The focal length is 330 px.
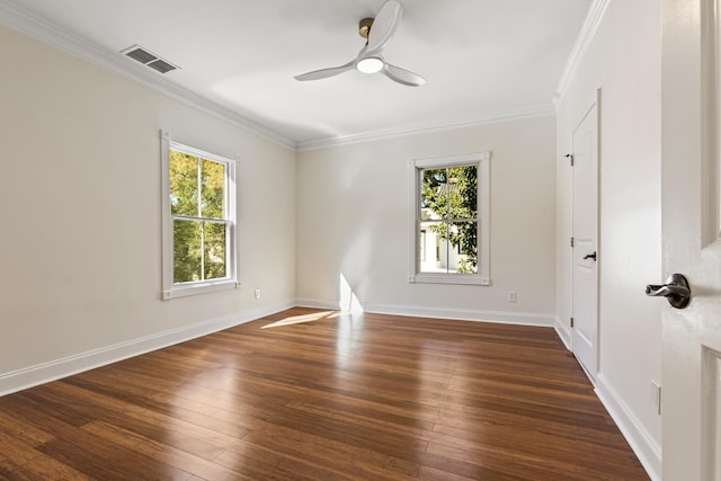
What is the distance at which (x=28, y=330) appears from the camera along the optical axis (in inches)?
94.6

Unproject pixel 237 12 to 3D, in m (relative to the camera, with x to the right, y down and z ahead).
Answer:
(-0.89, -1.65, 2.39)

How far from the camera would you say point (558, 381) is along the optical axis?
2.46 metres

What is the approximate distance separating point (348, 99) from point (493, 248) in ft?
8.52

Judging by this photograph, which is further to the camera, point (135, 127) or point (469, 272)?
point (469, 272)

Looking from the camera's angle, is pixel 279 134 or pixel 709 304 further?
pixel 279 134

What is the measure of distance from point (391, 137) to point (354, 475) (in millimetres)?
4259

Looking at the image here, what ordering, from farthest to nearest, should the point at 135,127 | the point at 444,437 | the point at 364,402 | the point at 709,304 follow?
the point at 135,127, the point at 364,402, the point at 444,437, the point at 709,304

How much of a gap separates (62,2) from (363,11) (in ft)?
6.85

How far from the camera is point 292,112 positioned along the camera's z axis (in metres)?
4.20

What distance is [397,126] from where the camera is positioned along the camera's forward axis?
4.73 m

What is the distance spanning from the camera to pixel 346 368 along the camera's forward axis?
2.73 metres

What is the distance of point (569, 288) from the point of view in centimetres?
319

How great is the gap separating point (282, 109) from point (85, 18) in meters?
2.00

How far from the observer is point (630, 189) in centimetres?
176

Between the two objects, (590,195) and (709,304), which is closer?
(709,304)

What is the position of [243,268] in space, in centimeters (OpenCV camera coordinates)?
(-157, 38, 443)

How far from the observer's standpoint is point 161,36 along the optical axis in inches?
105

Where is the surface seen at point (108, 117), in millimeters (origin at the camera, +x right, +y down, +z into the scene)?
(-2229, -1087, 2918)

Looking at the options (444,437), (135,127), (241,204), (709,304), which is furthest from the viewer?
(241,204)

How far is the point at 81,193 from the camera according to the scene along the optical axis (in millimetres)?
2715

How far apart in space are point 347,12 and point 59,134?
2416mm

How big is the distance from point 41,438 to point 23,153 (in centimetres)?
194
